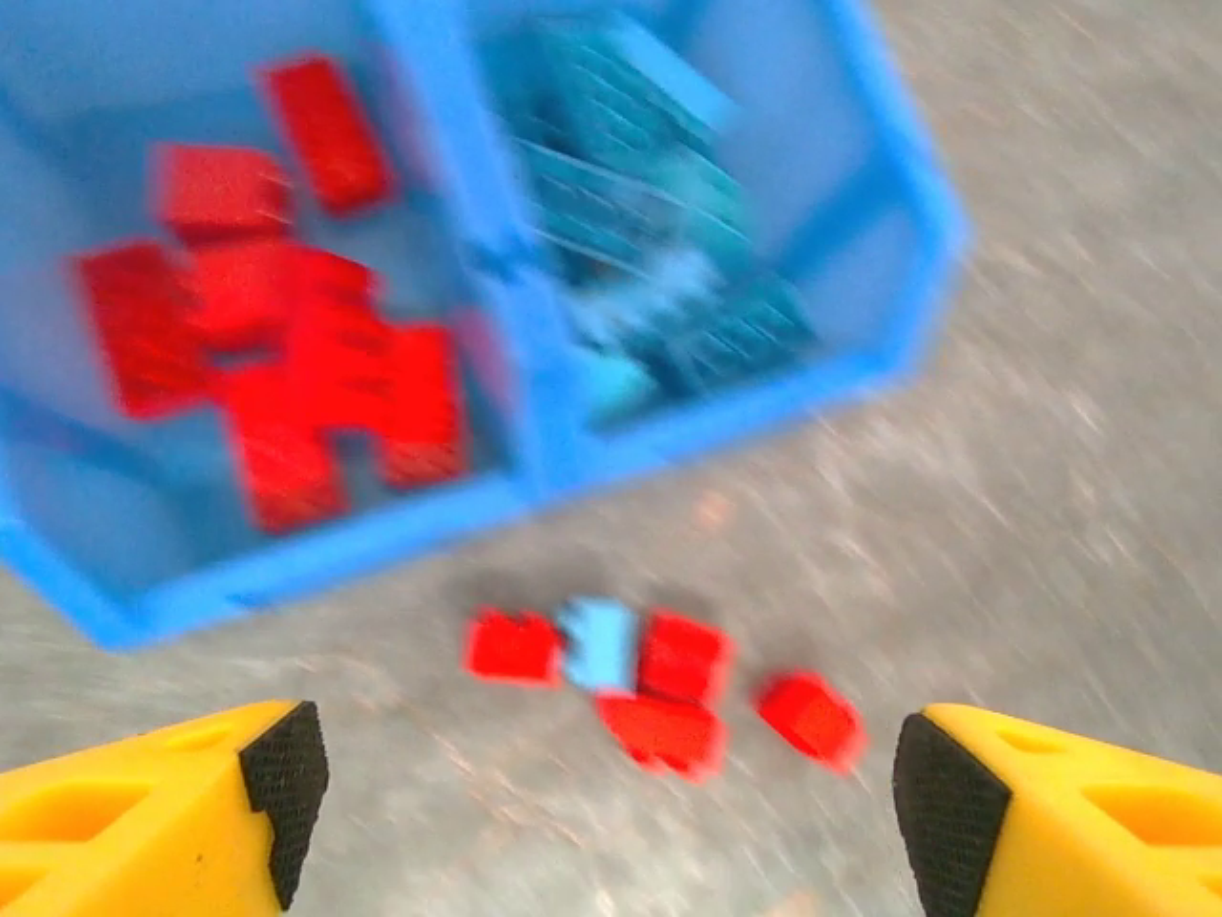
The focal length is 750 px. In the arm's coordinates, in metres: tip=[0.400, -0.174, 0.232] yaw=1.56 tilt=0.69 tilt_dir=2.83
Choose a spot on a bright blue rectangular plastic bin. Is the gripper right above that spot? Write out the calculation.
Bright blue rectangular plastic bin: at (125, 526)
Going straight down, the gripper lands at: (494, 657)
Error right in the picture: about -0.125 m
Error up in the picture: about 0.046 m
Picture right, in the arm's axes = (cos(yaw), sin(yaw)) = (cos(1.56), sin(1.56)) = (0.011, 1.000)
Picture up, in the arm's axes = (-sin(yaw), cos(yaw)) = (-1.000, 0.011)
Move = error right * picture right + error up * picture up = -0.125 * (0.011, 1.000) + 0.046 * (-1.000, 0.011) = (-0.047, -0.124) m
Goal = tip + move = (0.400, -0.174) + (-0.047, -0.124) = (0.353, -0.298) m
Distance to move = sqrt((-0.047)^2 + (-0.124)^2) = 0.133 m
Lined up (within 0.02 m)? 0.133 >= 0.02, so no
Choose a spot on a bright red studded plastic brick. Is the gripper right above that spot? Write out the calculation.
Bright red studded plastic brick: at (134, 285)
Going straight down, the gripper lands at: (494, 657)
Error right in the picture: about -0.137 m
Error up in the picture: about 0.138 m
Picture right, in the arm's axes = (cos(yaw), sin(yaw)) = (cos(1.56), sin(1.56)) = (0.011, 1.000)
Picture up, in the arm's axes = (-sin(yaw), cos(yaw)) = (-1.000, 0.011)
Move = error right * picture right + error up * picture up = -0.137 * (0.011, 1.000) + 0.138 * (-1.000, 0.011) = (-0.140, -0.135) m
Goal = tip + move = (0.400, -0.174) + (-0.140, -0.135) = (0.260, -0.309) m
Distance to move = sqrt((-0.140)^2 + (-0.135)^2) = 0.194 m
Lined up (within 0.02 m)? 0.194 >= 0.02, so no
